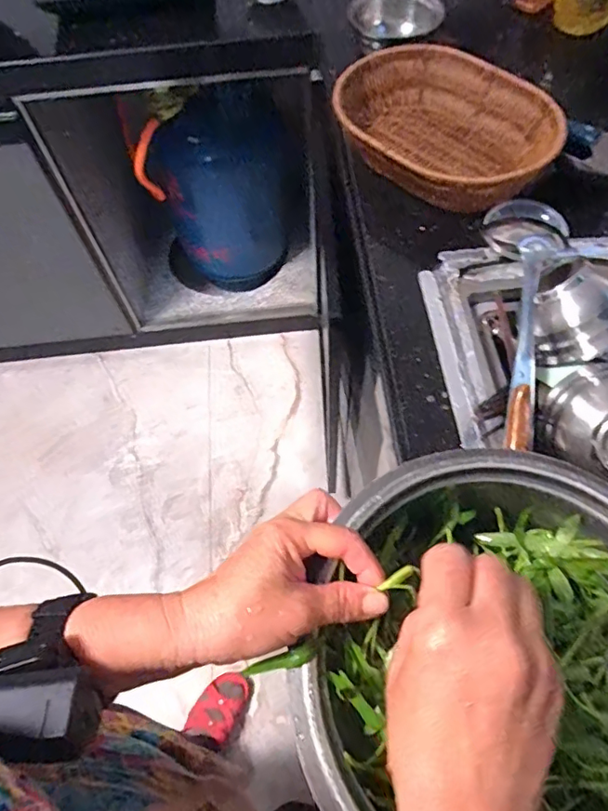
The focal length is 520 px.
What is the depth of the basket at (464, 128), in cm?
62.5
